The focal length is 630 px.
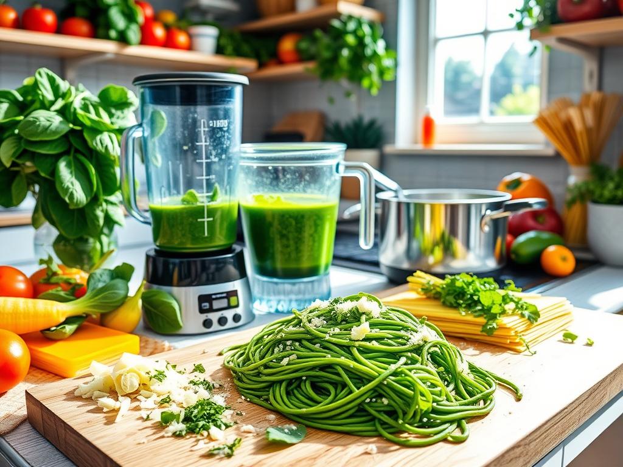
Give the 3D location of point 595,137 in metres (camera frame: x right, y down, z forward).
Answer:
(0.77, -0.26, 1.69)

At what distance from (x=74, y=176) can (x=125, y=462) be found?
0.54 metres

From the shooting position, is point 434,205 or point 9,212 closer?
point 434,205

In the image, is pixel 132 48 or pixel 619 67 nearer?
pixel 619 67

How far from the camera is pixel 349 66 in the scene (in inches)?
96.4

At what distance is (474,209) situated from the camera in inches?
46.3

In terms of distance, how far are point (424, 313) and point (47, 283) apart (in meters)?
0.60

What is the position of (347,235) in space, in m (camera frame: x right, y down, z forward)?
(0.11, 0.01, 1.99)

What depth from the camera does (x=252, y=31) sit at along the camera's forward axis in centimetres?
298

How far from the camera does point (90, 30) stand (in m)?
2.30

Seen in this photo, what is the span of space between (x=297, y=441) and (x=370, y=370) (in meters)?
0.11

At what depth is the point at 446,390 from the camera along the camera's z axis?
684 millimetres

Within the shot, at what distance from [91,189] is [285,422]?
1.75 feet

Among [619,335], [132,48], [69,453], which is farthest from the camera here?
[132,48]

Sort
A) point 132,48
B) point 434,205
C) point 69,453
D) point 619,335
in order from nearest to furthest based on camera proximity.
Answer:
1. point 69,453
2. point 619,335
3. point 434,205
4. point 132,48

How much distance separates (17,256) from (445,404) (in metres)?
1.77

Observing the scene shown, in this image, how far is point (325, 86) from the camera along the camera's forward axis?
9.59ft

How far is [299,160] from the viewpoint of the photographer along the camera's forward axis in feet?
3.39

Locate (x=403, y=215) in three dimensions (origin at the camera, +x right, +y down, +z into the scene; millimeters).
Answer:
(180, -35, 1225)

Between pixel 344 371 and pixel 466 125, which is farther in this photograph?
pixel 466 125

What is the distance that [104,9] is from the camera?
2287 millimetres

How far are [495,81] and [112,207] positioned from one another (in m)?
1.76

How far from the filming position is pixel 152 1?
2.80 meters
